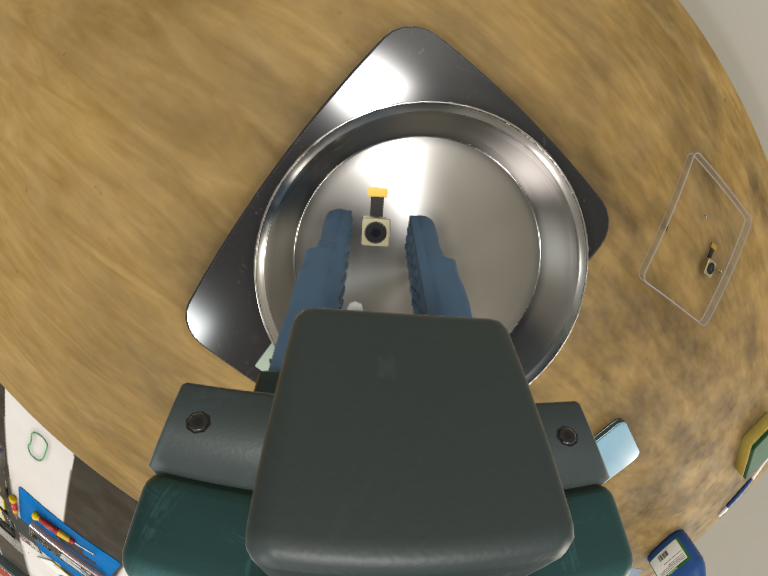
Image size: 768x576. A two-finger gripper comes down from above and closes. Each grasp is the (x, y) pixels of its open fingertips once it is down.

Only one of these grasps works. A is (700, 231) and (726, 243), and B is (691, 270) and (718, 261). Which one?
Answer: B

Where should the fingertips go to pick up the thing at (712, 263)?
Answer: [[691, 259], [717, 272]]

